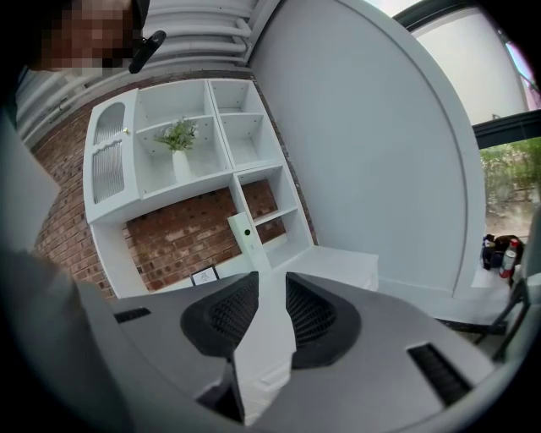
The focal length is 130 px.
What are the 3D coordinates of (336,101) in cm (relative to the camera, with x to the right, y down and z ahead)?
(37.5, -64.6, 55.0)

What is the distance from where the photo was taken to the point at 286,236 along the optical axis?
909mm

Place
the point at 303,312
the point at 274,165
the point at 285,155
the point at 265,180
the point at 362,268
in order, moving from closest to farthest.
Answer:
the point at 303,312 → the point at 362,268 → the point at 274,165 → the point at 265,180 → the point at 285,155

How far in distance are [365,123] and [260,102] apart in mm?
617

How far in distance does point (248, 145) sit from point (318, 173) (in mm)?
547

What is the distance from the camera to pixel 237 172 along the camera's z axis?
1.841 feet

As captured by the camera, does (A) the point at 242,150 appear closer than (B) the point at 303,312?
No

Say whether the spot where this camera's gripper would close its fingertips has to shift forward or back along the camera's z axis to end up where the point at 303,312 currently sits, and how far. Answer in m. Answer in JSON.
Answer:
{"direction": "back", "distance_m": 0.028}

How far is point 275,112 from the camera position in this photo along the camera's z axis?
1.006m

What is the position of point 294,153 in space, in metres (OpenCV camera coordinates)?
(0.192, -0.510, 1.017)

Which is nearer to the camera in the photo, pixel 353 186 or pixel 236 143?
pixel 353 186

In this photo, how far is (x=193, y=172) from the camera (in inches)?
26.72

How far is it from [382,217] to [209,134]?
1.095 meters

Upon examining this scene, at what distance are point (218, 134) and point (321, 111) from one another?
64.7 centimetres

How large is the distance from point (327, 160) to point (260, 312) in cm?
89.6

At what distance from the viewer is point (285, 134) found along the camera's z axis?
3.351 feet

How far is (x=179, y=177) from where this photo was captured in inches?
19.35

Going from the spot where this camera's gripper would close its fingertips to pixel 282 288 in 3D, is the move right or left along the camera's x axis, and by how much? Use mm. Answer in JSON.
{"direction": "right", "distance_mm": 49}

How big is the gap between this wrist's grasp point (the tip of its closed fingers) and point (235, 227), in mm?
512

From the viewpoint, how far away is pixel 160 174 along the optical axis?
59.4 centimetres

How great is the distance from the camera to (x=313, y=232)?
1.126m

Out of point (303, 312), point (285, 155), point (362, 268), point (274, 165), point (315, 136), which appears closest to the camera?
point (303, 312)

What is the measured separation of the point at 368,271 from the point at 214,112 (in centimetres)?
96.8

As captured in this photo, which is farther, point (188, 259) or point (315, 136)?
point (315, 136)

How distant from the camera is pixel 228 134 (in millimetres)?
722

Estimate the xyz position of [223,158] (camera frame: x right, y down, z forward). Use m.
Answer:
(-0.235, -0.269, 0.574)

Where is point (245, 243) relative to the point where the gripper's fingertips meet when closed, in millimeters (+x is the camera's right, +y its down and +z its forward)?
(-105, 76, 424)
